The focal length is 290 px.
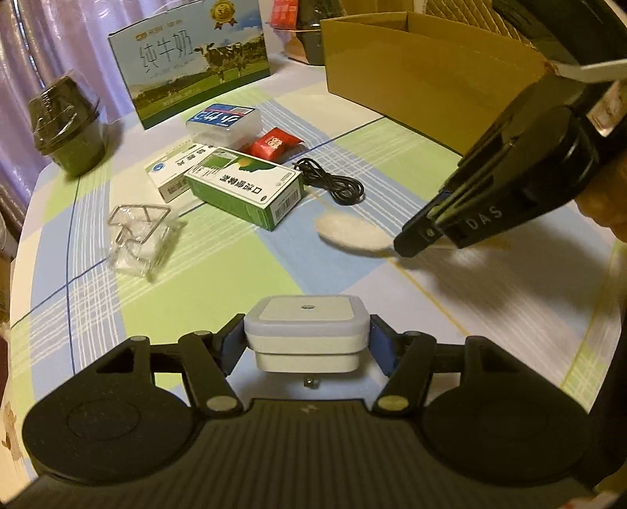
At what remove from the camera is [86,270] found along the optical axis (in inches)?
10.10

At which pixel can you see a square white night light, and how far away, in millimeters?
(307, 333), 126 millimeters

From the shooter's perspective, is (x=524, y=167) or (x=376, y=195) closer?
(x=524, y=167)

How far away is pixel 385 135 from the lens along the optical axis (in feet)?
1.12

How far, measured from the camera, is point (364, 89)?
367 millimetres

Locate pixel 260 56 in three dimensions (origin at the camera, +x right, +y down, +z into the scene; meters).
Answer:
(-0.096, -0.376, 0.476)

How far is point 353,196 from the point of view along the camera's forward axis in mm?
268

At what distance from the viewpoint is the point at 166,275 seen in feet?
0.80

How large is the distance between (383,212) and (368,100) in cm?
21.5

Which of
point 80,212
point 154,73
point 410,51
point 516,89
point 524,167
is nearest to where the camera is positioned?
point 524,167

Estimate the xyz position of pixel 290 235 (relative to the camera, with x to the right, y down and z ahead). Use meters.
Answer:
(-0.016, -0.012, 0.256)

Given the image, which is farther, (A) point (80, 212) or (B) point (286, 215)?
(A) point (80, 212)

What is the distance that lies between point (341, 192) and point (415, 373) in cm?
21.9

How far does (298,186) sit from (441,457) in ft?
0.83

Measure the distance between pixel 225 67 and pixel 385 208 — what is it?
16.66 inches

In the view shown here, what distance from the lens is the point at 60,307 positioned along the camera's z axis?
8.97 inches

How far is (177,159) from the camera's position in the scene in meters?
0.31

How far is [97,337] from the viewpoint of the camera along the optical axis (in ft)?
0.68
